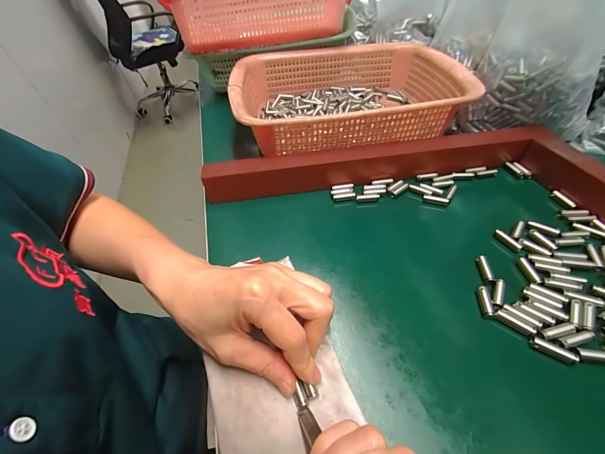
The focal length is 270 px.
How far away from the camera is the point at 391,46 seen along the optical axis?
0.43 m

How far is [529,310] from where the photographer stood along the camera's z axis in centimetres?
20.6

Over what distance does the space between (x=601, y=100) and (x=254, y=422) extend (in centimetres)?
51.6

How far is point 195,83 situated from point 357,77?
2438 millimetres

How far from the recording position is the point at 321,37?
0.42m

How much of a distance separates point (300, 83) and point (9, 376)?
0.47 meters

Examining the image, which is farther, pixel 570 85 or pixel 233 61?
pixel 233 61

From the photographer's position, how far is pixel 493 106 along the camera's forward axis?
1.080ft

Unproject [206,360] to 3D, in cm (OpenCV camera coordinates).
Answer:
(-6.7, 9.4, 19.3)

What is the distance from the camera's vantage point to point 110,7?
167.8 cm

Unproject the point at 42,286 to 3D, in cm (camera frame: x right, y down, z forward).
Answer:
(-14.9, 3.4, 15.7)

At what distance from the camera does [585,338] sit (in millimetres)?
190

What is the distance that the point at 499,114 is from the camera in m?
0.33

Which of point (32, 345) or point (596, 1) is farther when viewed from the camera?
point (596, 1)

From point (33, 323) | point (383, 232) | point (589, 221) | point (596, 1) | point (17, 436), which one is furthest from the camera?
point (383, 232)

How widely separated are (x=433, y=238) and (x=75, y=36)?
2452 mm

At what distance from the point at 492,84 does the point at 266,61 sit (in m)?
0.31

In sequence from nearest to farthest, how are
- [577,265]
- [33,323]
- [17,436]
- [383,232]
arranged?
[17,436], [33,323], [577,265], [383,232]

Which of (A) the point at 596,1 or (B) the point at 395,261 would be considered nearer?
(A) the point at 596,1

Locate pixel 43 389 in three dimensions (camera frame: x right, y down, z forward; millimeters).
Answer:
(-133, 83, 141)

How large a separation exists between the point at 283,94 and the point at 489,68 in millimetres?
284

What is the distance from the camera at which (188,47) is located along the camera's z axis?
0.43 m

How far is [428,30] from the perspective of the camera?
1.435 feet
